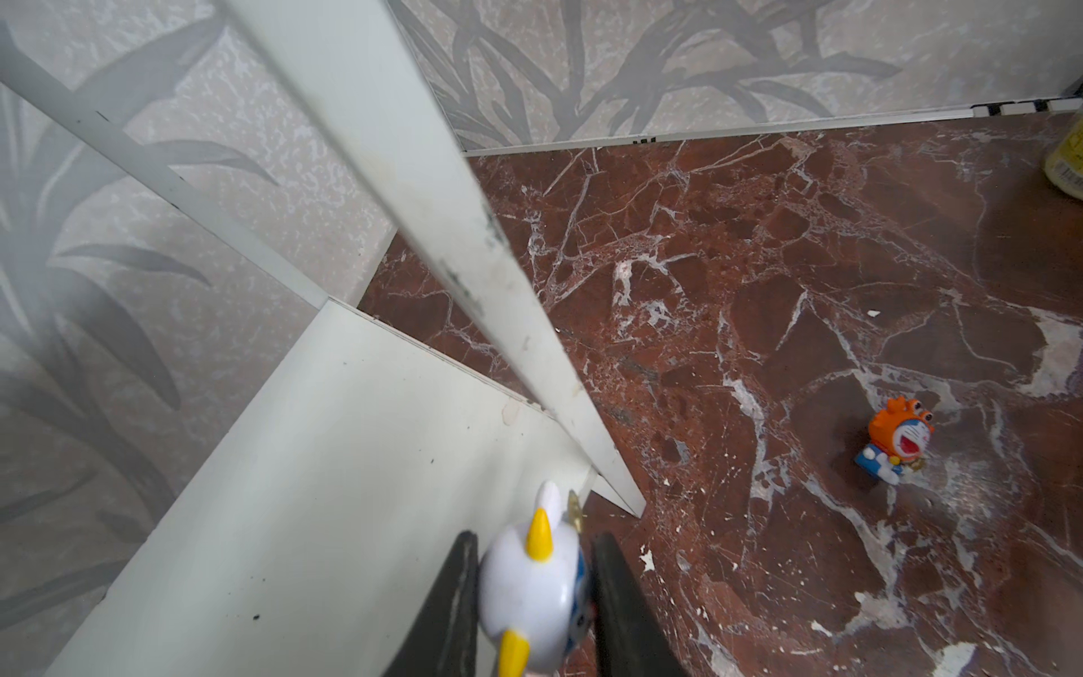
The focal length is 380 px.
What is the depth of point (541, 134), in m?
0.581
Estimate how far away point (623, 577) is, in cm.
7.9
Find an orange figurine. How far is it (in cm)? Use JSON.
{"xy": [900, 431], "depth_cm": 23.1}
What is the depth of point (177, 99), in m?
0.348
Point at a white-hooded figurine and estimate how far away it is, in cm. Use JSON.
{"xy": [536, 614], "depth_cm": 7.8}
